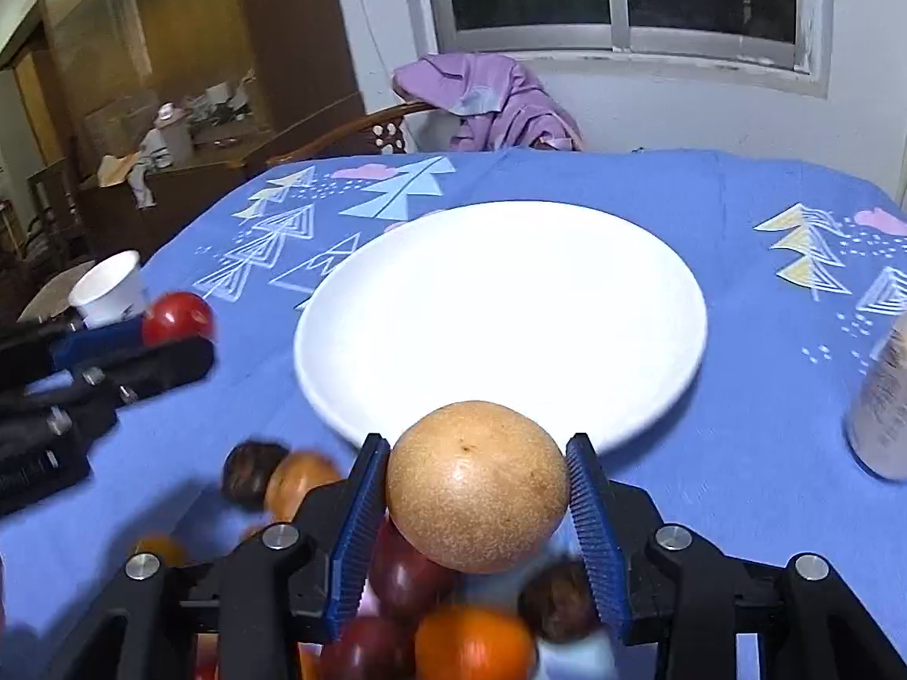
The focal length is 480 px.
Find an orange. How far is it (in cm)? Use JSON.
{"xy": [474, 653], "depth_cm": 14.0}
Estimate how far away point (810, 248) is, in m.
0.337
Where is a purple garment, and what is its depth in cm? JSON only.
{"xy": [500, 102], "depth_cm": 99.0}
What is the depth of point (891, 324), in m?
0.266
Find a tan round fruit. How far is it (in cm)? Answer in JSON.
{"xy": [474, 476], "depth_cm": 9.9}
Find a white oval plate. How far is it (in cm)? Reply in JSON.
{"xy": [561, 314], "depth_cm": 32.5}
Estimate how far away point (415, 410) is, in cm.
27.5
